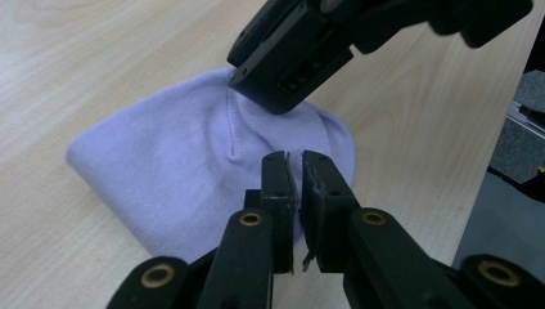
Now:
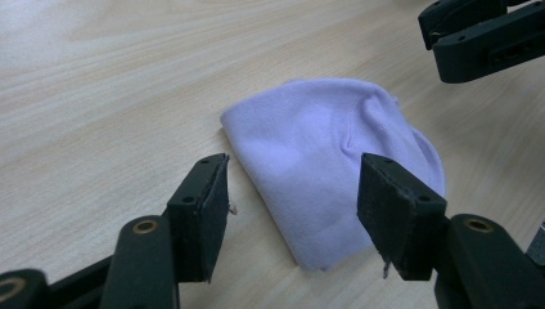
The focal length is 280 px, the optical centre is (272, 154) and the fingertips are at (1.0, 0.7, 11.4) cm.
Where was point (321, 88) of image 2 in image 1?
[175, 95]
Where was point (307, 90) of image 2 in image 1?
[158, 104]
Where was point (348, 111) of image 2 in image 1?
[223, 111]
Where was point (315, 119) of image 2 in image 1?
[183, 134]
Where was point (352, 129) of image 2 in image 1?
[233, 131]
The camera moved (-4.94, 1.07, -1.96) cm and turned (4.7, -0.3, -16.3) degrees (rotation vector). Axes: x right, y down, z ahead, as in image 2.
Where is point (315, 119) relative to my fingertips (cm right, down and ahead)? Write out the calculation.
Same point in image 1: (183, 134)
Lens distortion: small
Corrected for the turn = (183, 134) rotated by (-4.7, 0.3, 16.3) degrees = (191, 133)
Parallax in x = 191 - 315 = -124 px
Pixels from centre = 191 - 272 = -81 px
Depth = (focal length × move right - pixels from centre × move ahead) / parallax = (280 × (-4.94) - (-81) × (-1.96)) / (-124) = (-1383.2 - 158.76) / (-124) = -1541.96 / (-124) = 12.4 cm
Right of the camera = (x - centre x) × depth / focal length = (315 - 272) × 12.4 / 280 = 1.9 cm
Down from the camera = (y - centre y) × depth / focal length = (119 - 154) × 12.4 / 280 = -1.6 cm
From the fingertips = (right, down, depth) - fingertips = (1.9, -1.6, 12.4) - (1.0, 0.7, 11.4) = (0.9, -2.3, 1.0) cm
Would the fingertips close on that exact spot? no
